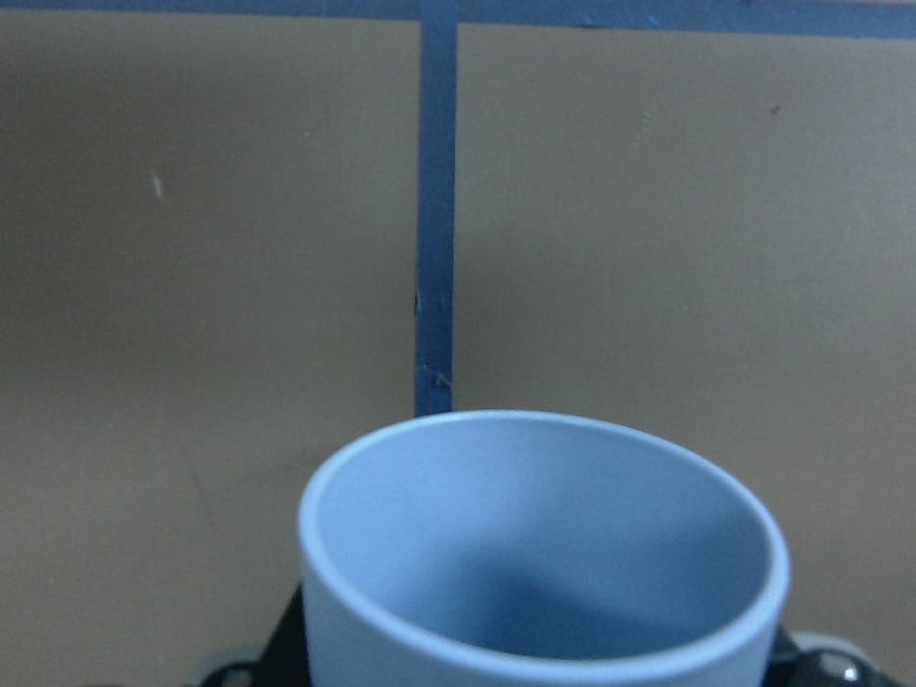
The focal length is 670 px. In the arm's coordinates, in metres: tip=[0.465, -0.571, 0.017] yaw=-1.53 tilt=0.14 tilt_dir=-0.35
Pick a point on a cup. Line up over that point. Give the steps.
Cup: pixel (488, 547)
Where the gripper would land: (510, 585)
Error right in the picture ≈ -0.006 m
Error up in the picture ≈ 0.012 m
Picture right, in the arm's axes = (cos(yaw), sin(yaw)) = (cos(-1.53), sin(-1.53)) = (0.041, -0.999)
Picture up, in the arm's axes = (-sin(yaw), cos(yaw)) = (0.999, 0.041)
Move = error right × picture right + error up × picture up = -0.006 × (0.041, -0.999) + 0.012 × (0.999, 0.041) = (0.012, 0.006) m
Goal = tip + move = (0.465, -0.571) + (0.012, 0.006) = (0.477, -0.565) m
Length of the move = √(0.012² + 0.006²) = 0.013 m
Already lined up (within 0.02 m)? 0.013 < 0.02, so yes
